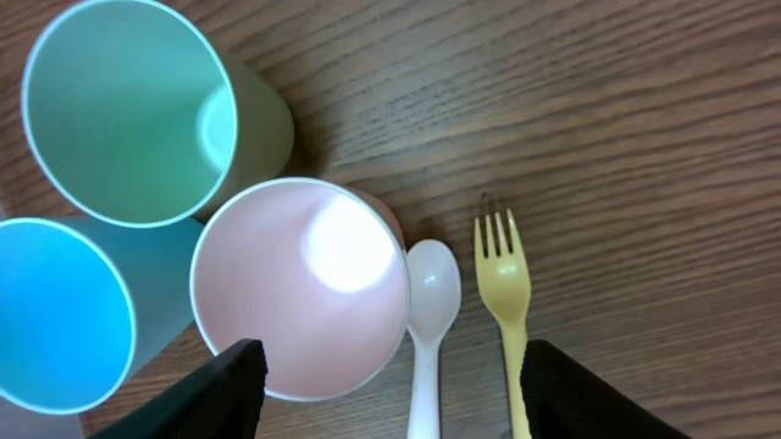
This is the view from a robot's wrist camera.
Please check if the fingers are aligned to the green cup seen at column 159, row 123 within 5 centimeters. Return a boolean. false
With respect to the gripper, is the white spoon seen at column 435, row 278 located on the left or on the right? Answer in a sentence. The white spoon seen at column 435, row 278 lies to the gripper's right.
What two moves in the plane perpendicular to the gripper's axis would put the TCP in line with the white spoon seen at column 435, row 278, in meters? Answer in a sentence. The in-plane displacement from the gripper axis to the white spoon seen at column 435, row 278 amounts to 0.023 meters to the right and 0.039 meters down.
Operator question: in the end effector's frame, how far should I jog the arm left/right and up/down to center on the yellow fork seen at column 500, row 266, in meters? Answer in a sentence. Aligning the claw with the yellow fork seen at column 500, row 266 in the gripper frame takes 0.056 meters to the right and 0.033 meters down.
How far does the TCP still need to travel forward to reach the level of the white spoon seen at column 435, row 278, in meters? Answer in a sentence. Only counting the approach direction, the white spoon seen at column 435, row 278 is forward of the fingertip plane by 0.096 meters.
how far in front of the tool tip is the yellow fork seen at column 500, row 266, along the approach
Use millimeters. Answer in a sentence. The axial distance from the jaws to the yellow fork seen at column 500, row 266 is 98 millimeters.
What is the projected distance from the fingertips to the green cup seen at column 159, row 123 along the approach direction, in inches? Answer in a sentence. Only counting the approach direction, the green cup seen at column 159, row 123 is forward of the fingertip plane by 4.6 inches.
